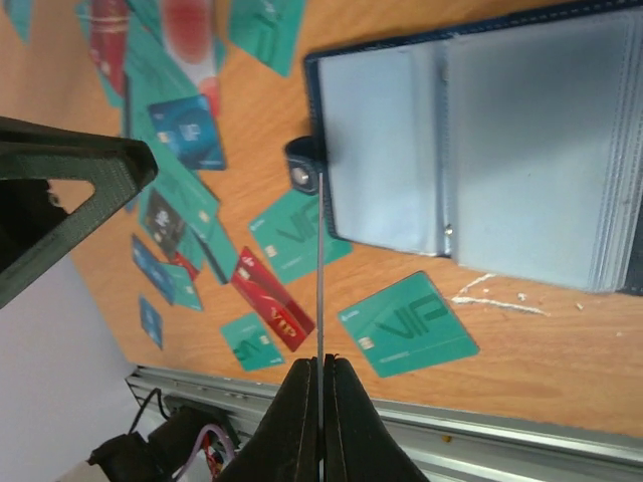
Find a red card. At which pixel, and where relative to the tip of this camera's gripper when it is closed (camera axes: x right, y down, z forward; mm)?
(269, 299), offset (-41, 16, 228)

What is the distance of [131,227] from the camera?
0.454 m

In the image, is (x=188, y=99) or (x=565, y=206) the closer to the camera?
(x=565, y=206)

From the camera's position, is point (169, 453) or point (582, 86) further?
point (169, 453)

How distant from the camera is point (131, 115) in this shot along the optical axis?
34.9 cm

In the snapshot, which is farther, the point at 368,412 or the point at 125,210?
the point at 125,210

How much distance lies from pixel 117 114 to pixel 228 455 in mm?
425

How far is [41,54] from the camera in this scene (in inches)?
16.82

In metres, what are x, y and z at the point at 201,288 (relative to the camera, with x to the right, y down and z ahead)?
(-0.119, 0.051, 0.402)

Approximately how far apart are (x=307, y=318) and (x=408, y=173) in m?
0.156

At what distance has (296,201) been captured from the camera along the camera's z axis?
0.255 metres

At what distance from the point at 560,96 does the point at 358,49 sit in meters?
0.088

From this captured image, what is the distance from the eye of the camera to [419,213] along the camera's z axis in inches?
7.45

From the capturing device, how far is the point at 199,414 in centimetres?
54.1

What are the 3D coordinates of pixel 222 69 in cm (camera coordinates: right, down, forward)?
(-6.1, -10.7, 25.1)

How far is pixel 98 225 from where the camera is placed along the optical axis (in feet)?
0.488

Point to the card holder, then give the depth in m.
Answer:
[482,141], 0.152 m

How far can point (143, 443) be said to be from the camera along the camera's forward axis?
0.507 metres

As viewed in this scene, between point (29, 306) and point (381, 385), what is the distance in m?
0.726
